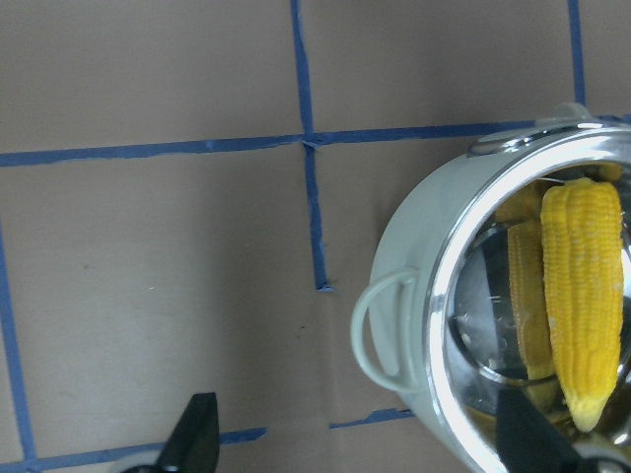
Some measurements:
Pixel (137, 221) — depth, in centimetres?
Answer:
37.1
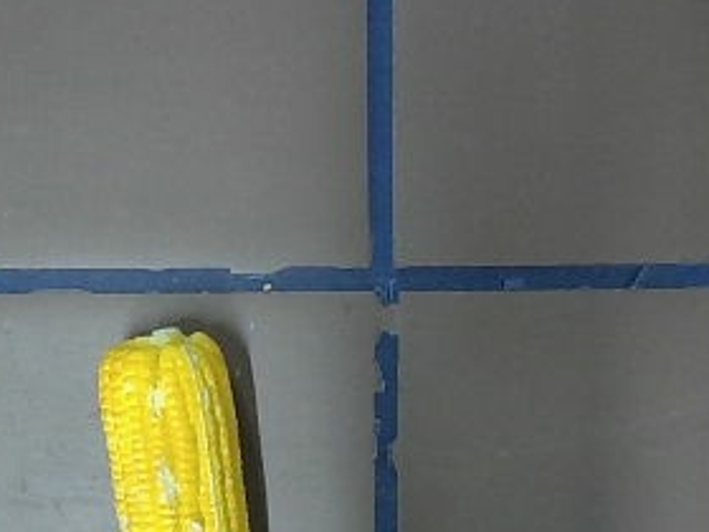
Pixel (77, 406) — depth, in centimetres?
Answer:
48.1
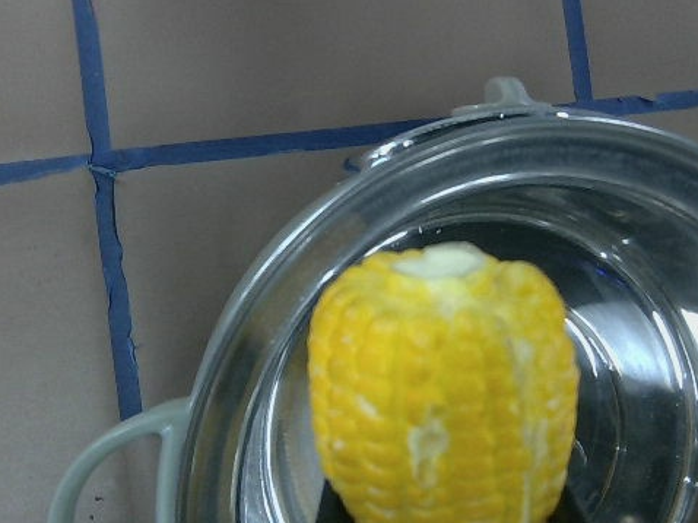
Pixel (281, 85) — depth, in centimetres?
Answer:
33.1
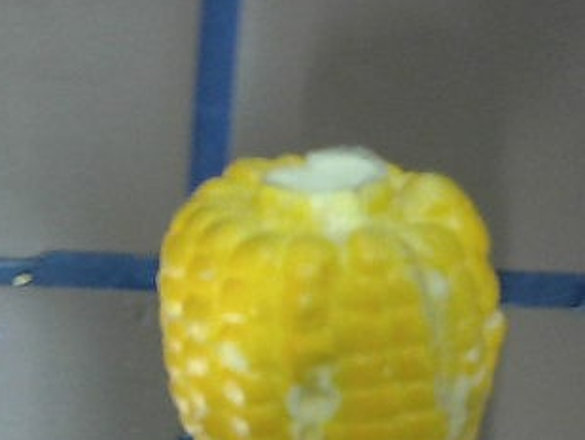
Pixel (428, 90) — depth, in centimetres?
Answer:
23.2
